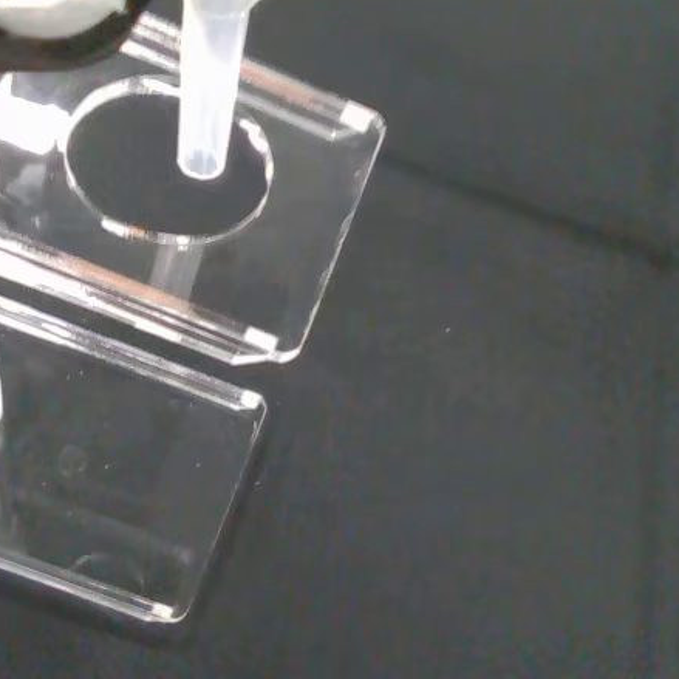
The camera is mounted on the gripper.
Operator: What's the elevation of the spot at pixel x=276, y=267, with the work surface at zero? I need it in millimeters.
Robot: 184
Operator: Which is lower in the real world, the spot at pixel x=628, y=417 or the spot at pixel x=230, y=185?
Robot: spot at pixel x=628, y=417
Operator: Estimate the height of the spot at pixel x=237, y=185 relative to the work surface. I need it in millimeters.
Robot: 184
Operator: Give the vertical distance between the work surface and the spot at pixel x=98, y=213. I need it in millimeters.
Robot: 182
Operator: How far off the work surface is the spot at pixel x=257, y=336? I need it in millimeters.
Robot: 183
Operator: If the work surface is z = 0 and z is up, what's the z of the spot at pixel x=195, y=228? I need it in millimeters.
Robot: 184
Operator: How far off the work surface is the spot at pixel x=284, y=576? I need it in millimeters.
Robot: 0
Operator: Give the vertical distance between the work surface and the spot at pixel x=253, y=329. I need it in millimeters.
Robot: 183
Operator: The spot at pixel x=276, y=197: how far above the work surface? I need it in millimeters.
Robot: 184
